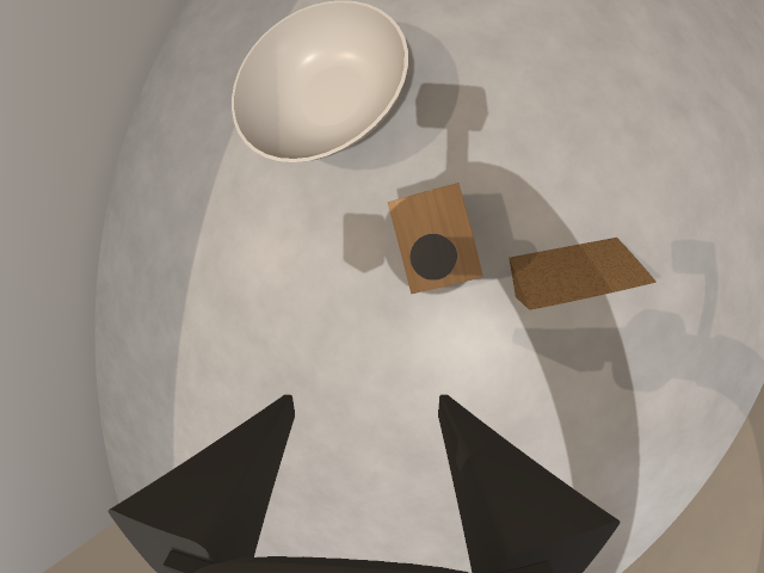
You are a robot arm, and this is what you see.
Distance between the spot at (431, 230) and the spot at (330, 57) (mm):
216 mm
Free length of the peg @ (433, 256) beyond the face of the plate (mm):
43 mm
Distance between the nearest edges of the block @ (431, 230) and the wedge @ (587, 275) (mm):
27 mm
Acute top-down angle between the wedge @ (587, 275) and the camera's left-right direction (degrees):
12°
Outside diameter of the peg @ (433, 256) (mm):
26 mm
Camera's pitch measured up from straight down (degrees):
15°
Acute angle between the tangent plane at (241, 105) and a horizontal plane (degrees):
70°
